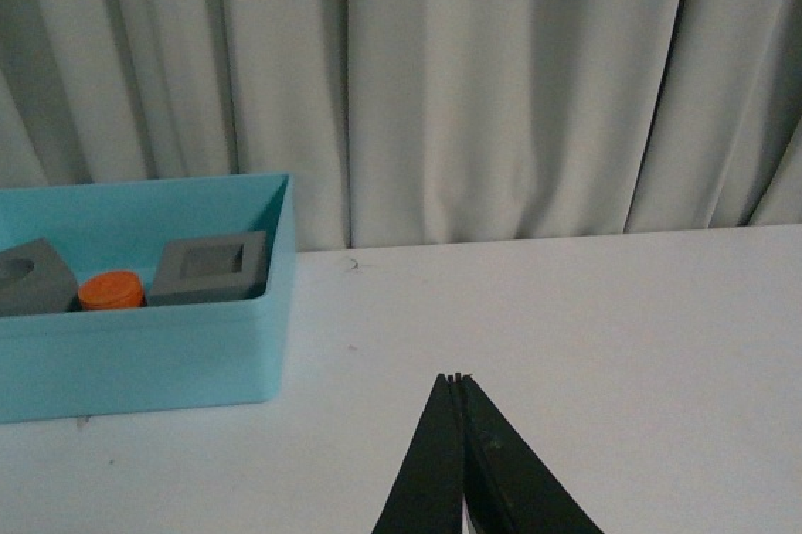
Q1. What's the left-right separation from the fingertips to the blue box at (201,353)?
A1. left: 14.1 centimetres

Q2. the depth at the blue box at (201,353)?
A2. about 40.4 centimetres

